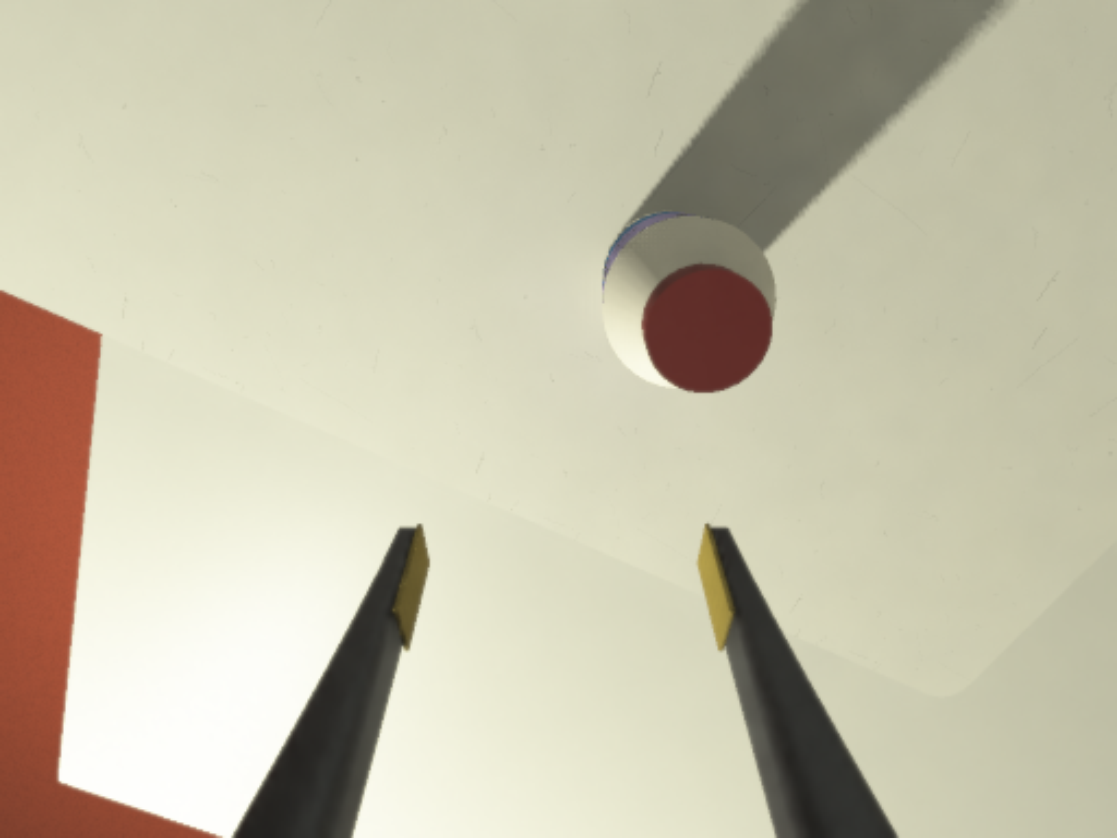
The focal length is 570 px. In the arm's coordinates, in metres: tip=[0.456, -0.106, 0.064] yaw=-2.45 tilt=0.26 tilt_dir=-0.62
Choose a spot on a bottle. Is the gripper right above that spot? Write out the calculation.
Bottle: at (694, 308)
Going straight down, the gripper lands at: (583, 370)
Gap right in the picture: about 0.029 m
Gap up in the picture: about 0.049 m
Picture right, in the arm's axes = (cos(yaw), sin(yaw)) = (cos(-2.45), sin(-2.45)) = (-0.770, -0.638)
Picture up, in the arm's axes = (-sin(yaw), cos(yaw)) = (0.638, -0.770)
Move = gap right * picture right + gap up * picture up = 0.029 * (-0.770, -0.638) + 0.049 * (0.638, -0.770) = (0.009, -0.056) m
New position = tip + move = (0.456, -0.106) + (0.009, -0.056) = (0.465, -0.162) m
Length of the move = sqrt(0.009^2 + (-0.056)^2) = 0.057 m
Lined up (within 0.02 m)? 0.057 >= 0.02, so no
